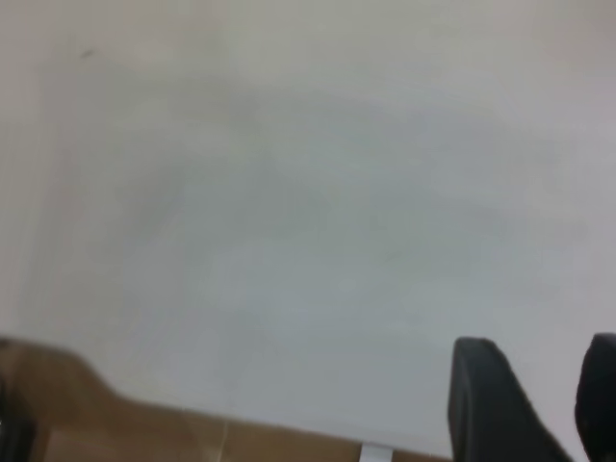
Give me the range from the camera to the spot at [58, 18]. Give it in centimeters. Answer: 52.2 cm
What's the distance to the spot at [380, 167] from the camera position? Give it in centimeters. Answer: 47.4 cm
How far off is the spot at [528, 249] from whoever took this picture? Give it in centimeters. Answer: 45.0 cm
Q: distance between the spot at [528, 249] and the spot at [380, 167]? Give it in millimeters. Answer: 130 mm
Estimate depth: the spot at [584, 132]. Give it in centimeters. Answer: 49.0 cm
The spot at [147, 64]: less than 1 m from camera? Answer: Yep
